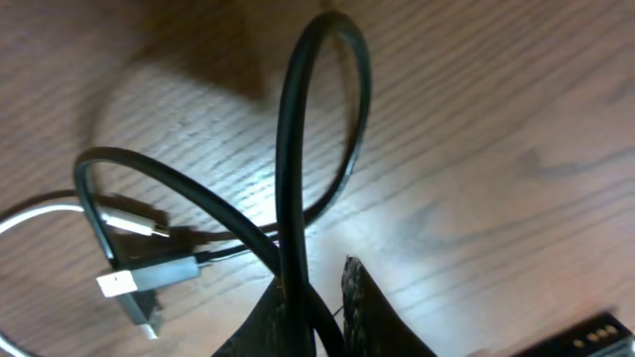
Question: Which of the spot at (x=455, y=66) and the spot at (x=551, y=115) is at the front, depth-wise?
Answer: spot at (x=455, y=66)

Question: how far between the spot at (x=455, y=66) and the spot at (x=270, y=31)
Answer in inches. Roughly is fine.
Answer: 3

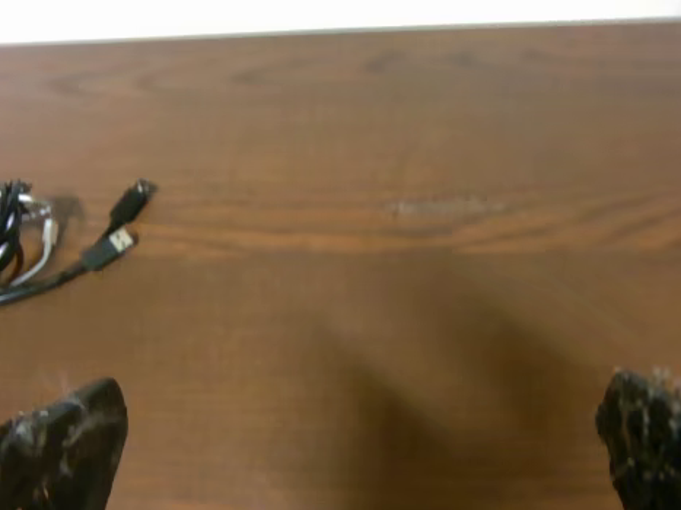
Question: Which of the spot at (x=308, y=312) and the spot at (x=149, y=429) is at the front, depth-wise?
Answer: spot at (x=149, y=429)

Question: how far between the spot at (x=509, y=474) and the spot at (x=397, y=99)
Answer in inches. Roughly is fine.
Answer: 13

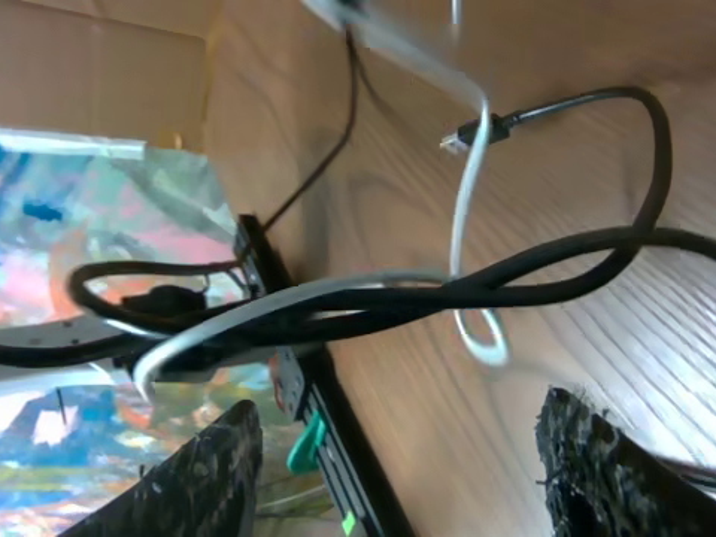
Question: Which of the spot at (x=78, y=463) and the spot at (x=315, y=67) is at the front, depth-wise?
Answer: spot at (x=315, y=67)

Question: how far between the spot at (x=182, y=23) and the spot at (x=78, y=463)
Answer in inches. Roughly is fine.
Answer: 48

